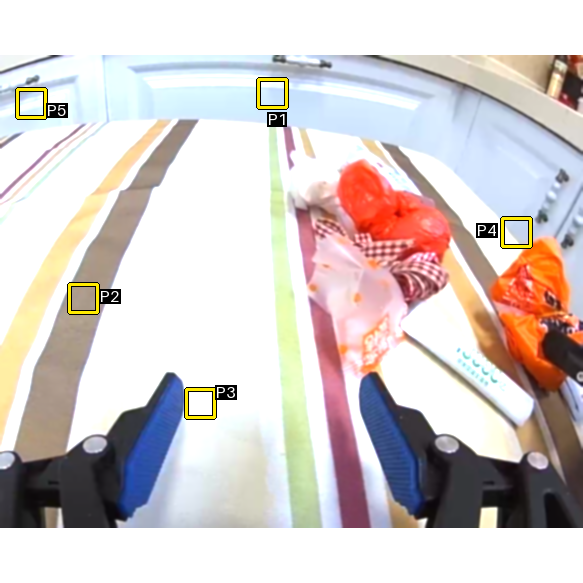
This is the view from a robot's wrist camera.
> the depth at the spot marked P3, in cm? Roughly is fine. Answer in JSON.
{"estimate_cm": 14}
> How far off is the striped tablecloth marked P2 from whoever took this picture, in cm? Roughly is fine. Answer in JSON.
{"estimate_cm": 17}
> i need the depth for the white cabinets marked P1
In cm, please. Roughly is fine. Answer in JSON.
{"estimate_cm": 59}
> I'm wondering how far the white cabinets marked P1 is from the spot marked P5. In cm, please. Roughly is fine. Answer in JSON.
{"estimate_cm": 51}
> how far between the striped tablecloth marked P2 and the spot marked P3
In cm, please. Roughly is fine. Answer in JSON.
{"estimate_cm": 10}
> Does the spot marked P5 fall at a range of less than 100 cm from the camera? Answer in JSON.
{"estimate": true}
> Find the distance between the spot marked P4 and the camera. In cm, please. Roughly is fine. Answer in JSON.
{"estimate_cm": 57}
